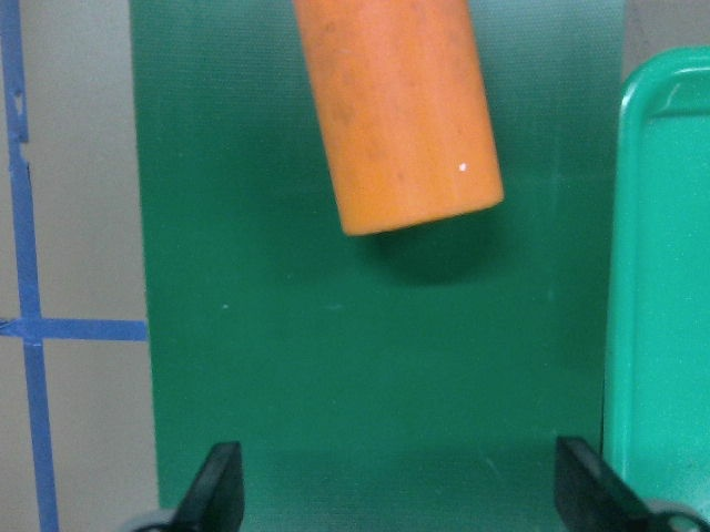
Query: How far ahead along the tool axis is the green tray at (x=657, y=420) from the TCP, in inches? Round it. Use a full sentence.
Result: The approach-axis offset between the TCP and the green tray at (x=657, y=420) is 3 in.
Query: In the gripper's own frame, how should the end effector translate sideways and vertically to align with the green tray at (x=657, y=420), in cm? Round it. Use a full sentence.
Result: The in-plane displacement from the gripper axis to the green tray at (x=657, y=420) amounts to 13 cm right and 2 cm down.
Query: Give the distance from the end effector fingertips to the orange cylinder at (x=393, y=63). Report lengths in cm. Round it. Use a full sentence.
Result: The orange cylinder at (x=393, y=63) is located 11 cm from the end effector's fingertips.
